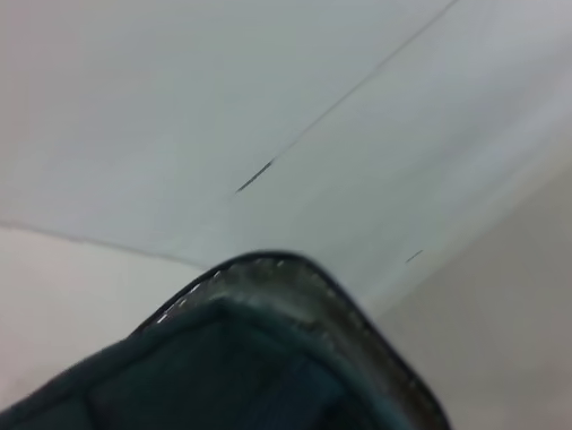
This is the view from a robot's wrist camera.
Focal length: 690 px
Question: Order the spot at (x=433, y=2) and the spot at (x=533, y=343) by distance to the camera: which is closest? Tell me briefly.
Answer: That would be the spot at (x=433, y=2).

Question: what is distance of the spot at (x=158, y=182) to the camera
Tell me briefly.
Answer: Approximately 55.4 cm.

Question: What depth does the camera see the spot at (x=536, y=177) at? Tell me briefly.
Answer: 132.5 cm, roughly.

Question: Which has the larger depth value, the spot at (x=45, y=292) or the spot at (x=474, y=171)? Tell me briefly.
Answer: That's the spot at (x=474, y=171).

Question: Please tell me the depth of the spot at (x=341, y=207) as seen from the camera. Tell me briefly.
Answer: Approximately 84.3 cm.

